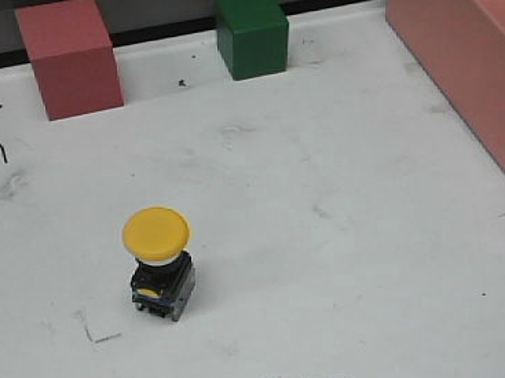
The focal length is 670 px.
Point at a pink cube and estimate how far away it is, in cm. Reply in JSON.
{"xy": [70, 55], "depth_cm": 49.3}
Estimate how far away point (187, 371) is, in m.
0.428
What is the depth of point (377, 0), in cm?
65.6
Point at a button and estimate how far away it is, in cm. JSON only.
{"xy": [161, 265], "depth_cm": 40.3}
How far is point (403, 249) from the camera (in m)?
0.496
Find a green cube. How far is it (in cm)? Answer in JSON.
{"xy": [252, 30], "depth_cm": 54.3}
